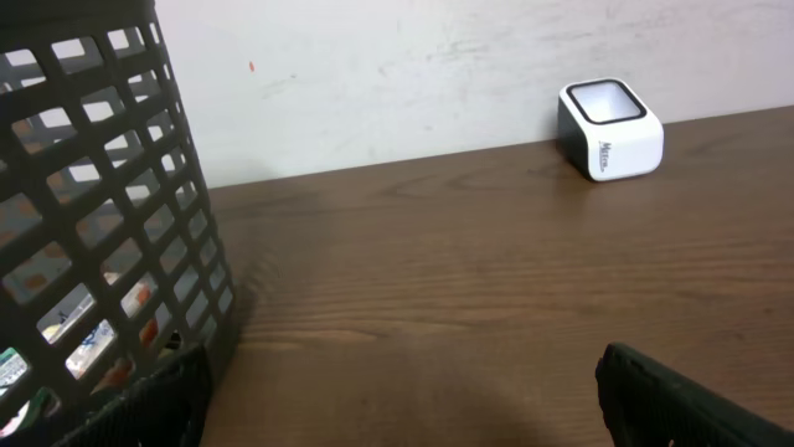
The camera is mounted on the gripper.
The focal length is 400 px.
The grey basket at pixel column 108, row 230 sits 8 inches from the camera.
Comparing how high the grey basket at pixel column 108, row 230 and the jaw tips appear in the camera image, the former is higher.
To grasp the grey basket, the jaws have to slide left.
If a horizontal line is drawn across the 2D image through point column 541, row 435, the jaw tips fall above it.
